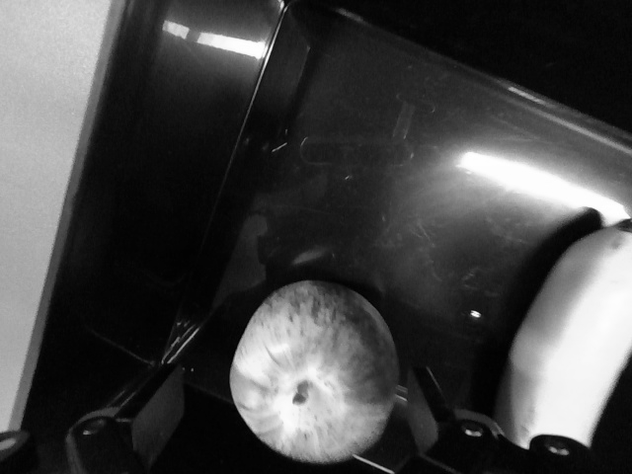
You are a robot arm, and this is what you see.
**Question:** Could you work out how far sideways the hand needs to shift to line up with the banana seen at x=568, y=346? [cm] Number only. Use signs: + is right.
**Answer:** 11.7

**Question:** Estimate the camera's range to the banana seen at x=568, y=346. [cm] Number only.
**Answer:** 16.2

